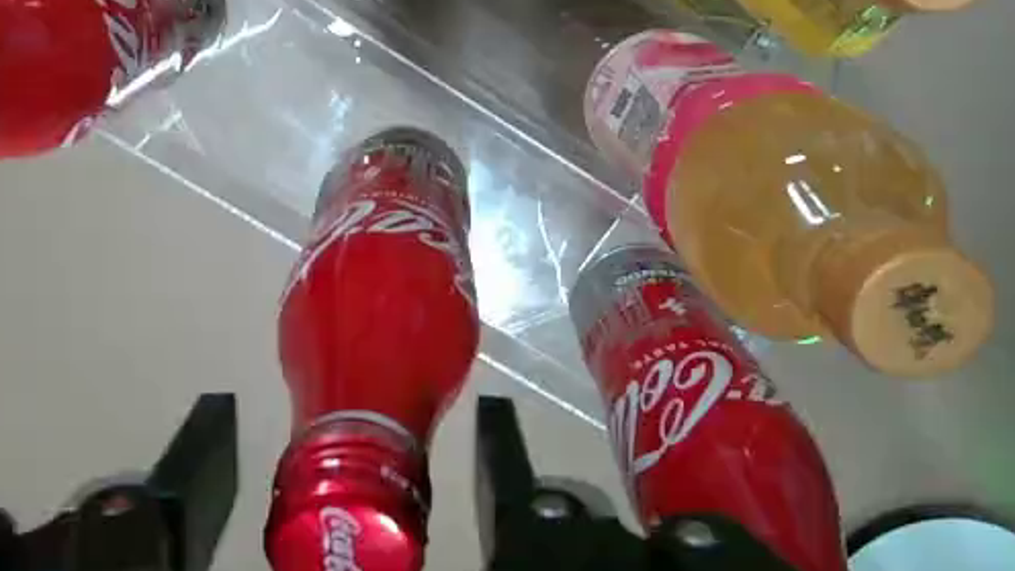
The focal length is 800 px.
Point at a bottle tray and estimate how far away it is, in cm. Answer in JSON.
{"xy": [416, 84], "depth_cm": 29.8}
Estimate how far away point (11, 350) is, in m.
0.511
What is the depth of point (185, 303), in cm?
49.5
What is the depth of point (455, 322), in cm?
18.4
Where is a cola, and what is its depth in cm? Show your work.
Location: (369, 346)
Edge pixels: (282, 363), (467, 375)
Size in the image = sqrt((467 - 282)^2 + (375 - 363)^2) = 185 px
Real size: about 4.2 cm
Distance from the camera = focal length * real size / size in the image = 800 * 4.2 / 185 = 18.2 cm
